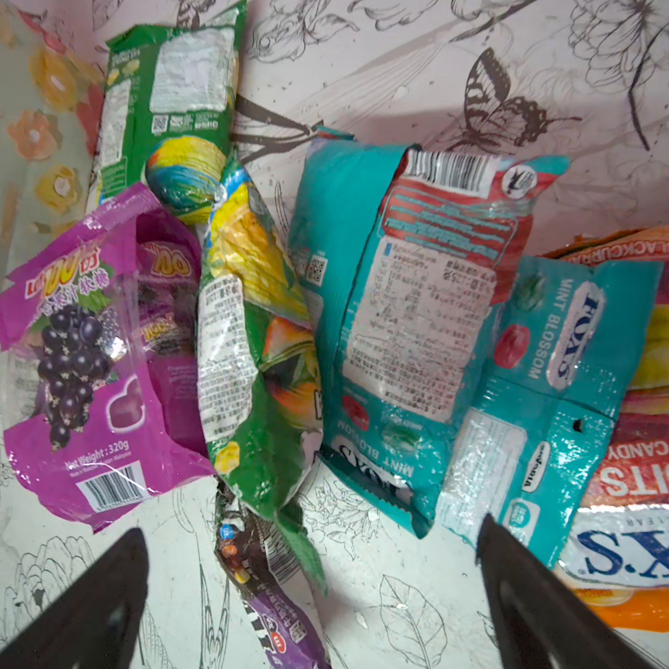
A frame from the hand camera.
Which way, left or right, should the view swing so the shot moves off the purple grape pouch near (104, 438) and onto the green snack packet near (259, 386)? right
A person stands opposite the camera, facing it. Is 'reach left from the green snack packet near (259, 386)' the right advice for getting the purple grape pouch? no
